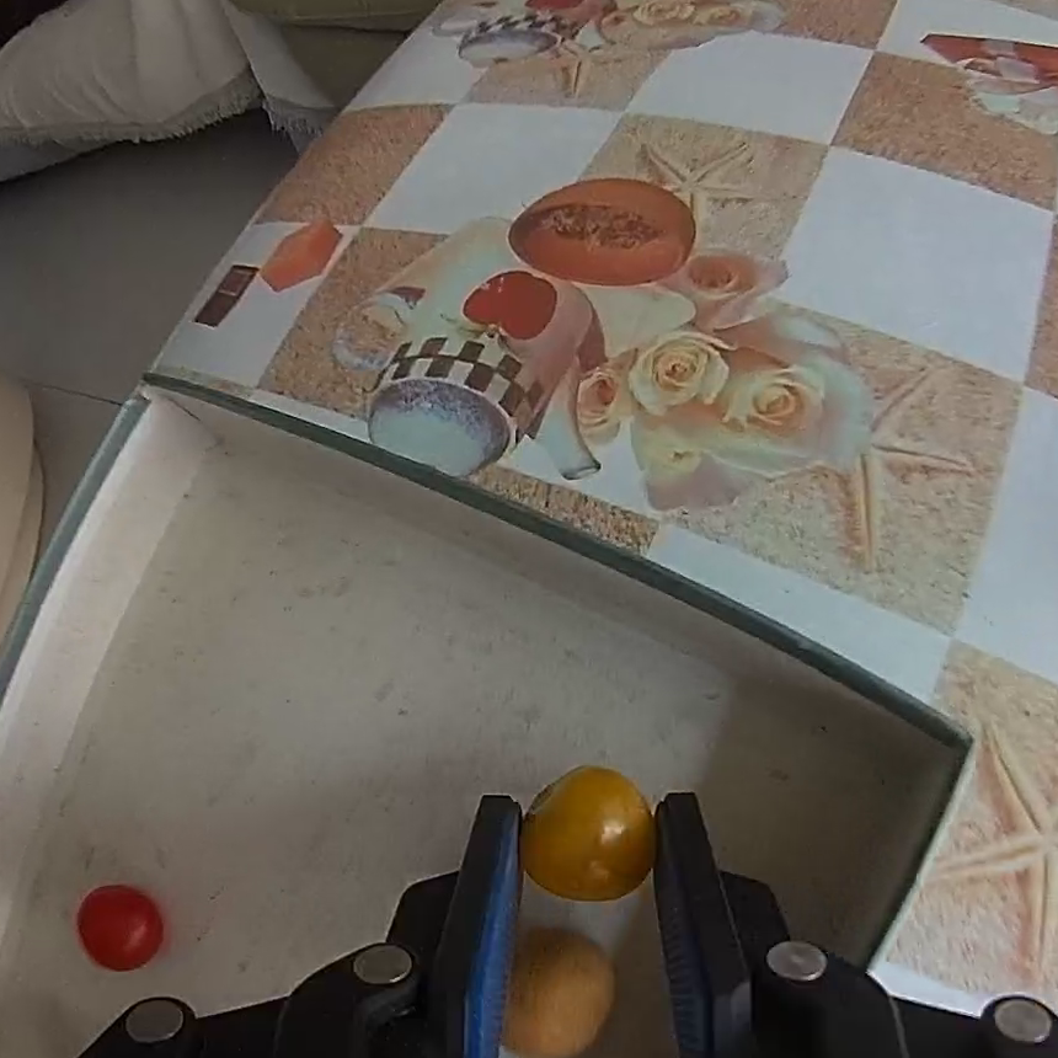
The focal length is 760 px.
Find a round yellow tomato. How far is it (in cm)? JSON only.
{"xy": [591, 832], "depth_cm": 11.2}
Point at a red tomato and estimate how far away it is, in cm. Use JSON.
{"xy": [119, 926], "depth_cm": 14.5}
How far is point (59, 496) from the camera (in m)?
1.065
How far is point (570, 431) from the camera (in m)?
0.170
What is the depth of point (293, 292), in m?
0.210
